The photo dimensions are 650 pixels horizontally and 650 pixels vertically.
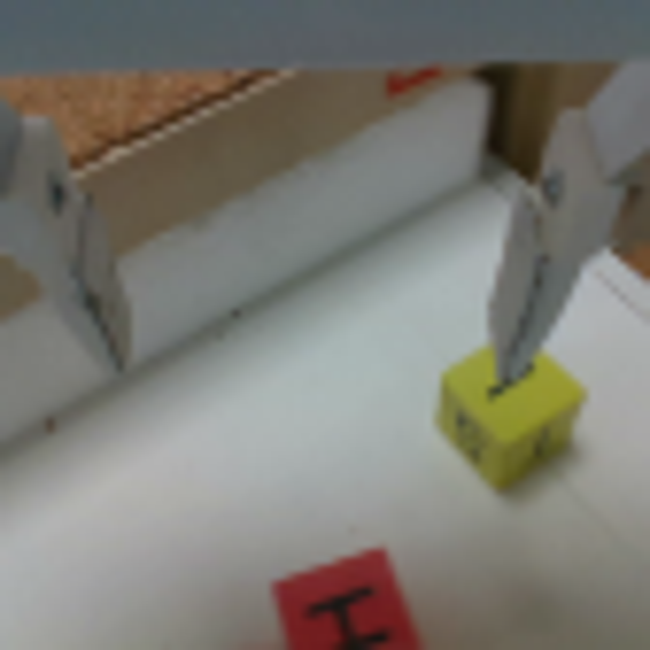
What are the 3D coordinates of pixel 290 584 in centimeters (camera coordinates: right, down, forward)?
(-1.2, 7.6, 23.9)

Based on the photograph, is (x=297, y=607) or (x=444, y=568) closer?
(x=297, y=607)

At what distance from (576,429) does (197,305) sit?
0.491 feet

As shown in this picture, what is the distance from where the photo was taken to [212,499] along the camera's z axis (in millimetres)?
289

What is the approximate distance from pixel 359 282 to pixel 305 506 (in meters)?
0.099

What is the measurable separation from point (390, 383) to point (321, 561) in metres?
0.073

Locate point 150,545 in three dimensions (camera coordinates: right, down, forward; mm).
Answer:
(-62, 76, 281)

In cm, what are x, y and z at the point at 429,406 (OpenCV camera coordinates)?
(3.6, 3.0, 30.3)

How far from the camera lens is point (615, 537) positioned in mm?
271

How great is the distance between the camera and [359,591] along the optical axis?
23.5cm

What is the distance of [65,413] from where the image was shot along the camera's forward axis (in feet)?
1.026

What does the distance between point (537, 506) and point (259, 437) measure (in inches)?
4.00

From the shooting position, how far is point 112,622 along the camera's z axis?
0.267 metres

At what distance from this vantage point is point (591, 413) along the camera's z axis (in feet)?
0.974

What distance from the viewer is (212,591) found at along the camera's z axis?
0.888ft

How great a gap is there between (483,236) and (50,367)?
182 mm

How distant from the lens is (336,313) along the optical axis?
1.082 feet

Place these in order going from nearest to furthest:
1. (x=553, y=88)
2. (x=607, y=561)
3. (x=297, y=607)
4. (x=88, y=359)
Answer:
(x=297, y=607), (x=607, y=561), (x=88, y=359), (x=553, y=88)

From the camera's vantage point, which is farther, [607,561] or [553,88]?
[553,88]

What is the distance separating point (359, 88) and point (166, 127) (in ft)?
0.232

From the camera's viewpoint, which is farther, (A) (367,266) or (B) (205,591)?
(A) (367,266)

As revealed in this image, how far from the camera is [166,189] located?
25.4cm

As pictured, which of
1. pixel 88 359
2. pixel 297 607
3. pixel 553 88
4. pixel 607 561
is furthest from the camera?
pixel 553 88
